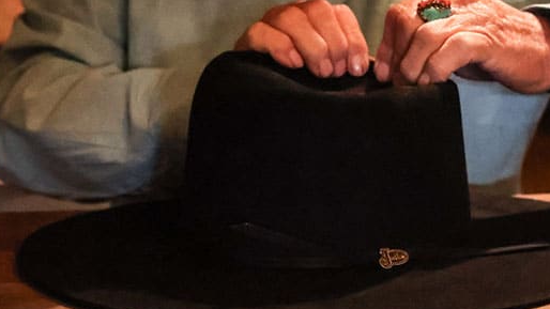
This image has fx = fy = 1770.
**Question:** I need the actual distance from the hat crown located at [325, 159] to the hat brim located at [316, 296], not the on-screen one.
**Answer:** roughly 8.5 centimeters

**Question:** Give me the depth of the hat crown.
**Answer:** roughly 105.0 centimeters

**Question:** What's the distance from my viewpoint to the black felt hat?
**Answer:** roughly 105.6 centimeters

